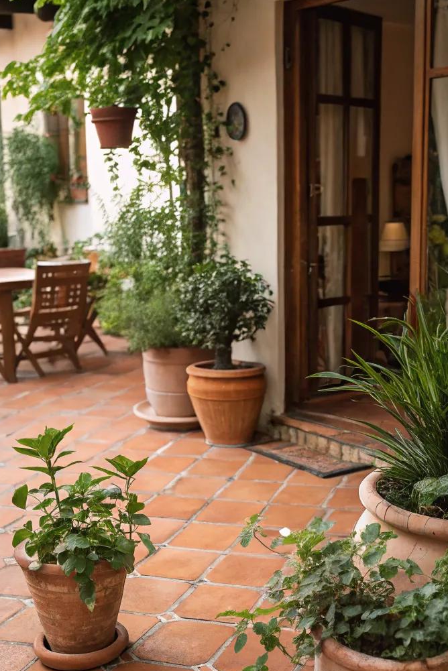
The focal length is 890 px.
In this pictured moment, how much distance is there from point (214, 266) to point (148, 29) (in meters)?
1.46

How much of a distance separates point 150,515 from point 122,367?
3.22 m

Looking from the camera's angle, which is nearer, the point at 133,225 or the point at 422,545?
the point at 422,545

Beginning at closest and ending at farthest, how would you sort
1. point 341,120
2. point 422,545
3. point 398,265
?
point 422,545
point 341,120
point 398,265

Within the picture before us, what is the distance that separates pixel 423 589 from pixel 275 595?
38 centimetres

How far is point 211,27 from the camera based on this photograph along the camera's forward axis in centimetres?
558

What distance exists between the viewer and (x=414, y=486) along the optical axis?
105 inches

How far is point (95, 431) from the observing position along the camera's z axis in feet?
18.2

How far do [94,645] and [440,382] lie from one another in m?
1.40

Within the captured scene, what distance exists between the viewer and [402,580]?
249 cm

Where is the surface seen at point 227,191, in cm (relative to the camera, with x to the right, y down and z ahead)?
(2, -90, 561)

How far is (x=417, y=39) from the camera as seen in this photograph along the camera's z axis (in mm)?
4233

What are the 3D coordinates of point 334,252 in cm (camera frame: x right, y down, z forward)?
(69, -51, 550)

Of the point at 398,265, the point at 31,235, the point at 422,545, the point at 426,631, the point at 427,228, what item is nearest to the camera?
the point at 426,631

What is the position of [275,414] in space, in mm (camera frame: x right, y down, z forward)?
(314, 478, 5347)

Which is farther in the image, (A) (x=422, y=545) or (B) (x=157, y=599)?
(B) (x=157, y=599)

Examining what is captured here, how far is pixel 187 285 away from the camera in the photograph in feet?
17.0

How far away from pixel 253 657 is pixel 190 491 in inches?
62.9

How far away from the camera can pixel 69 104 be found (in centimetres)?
621

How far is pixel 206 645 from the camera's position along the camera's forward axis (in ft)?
9.79

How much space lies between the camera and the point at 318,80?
17.2 feet

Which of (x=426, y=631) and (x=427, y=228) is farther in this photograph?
(x=427, y=228)

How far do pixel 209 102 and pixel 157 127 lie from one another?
38cm
